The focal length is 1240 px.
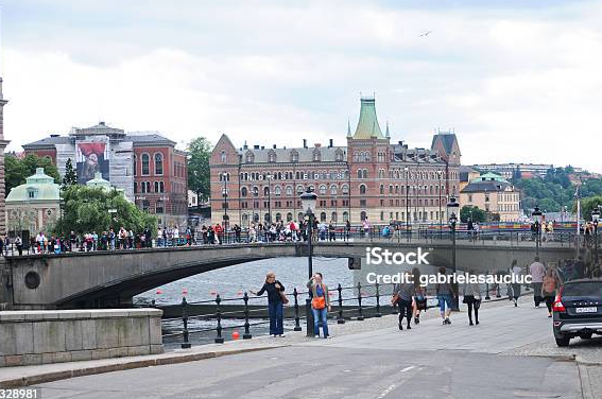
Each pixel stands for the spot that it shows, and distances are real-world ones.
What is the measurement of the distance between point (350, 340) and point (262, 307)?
42652 mm

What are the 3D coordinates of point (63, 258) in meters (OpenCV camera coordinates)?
(-14.12, 3.50, 73.33)

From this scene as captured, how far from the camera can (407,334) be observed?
110 feet

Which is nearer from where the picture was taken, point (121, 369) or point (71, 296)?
point (121, 369)

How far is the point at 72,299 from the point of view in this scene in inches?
2917

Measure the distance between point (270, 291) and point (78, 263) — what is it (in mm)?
42157

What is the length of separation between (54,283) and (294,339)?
42.4 meters

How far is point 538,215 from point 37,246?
30566 mm

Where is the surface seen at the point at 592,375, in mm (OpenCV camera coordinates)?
(5164, 3108, 21900)

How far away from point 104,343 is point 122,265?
5211 cm

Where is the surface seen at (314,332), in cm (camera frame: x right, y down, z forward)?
(37, 354, 3283)

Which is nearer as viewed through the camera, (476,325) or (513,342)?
(513,342)

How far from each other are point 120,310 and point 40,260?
47.2 m

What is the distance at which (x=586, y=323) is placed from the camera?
27.4 meters

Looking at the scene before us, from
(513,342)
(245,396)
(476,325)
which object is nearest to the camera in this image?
(245,396)

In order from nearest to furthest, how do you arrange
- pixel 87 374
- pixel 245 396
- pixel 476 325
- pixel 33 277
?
pixel 245 396 < pixel 87 374 < pixel 476 325 < pixel 33 277

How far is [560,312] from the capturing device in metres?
27.8

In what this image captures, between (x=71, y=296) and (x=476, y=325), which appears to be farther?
(x=71, y=296)

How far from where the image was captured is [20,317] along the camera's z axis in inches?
913

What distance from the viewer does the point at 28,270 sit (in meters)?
71.5

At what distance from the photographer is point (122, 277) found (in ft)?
252

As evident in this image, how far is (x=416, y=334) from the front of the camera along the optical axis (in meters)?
33.5

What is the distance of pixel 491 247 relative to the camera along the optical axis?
256 feet
